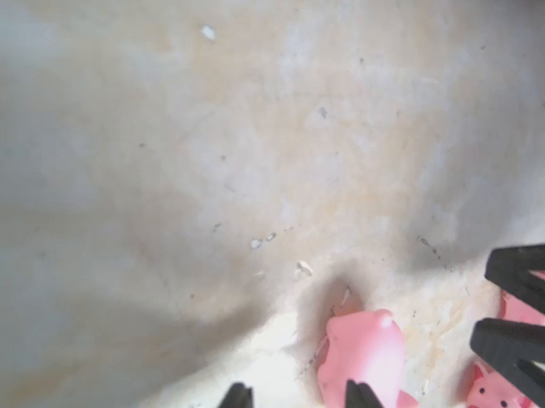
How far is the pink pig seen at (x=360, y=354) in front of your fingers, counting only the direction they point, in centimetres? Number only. 1.4
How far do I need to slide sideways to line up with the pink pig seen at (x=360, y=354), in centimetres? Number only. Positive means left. -2.5
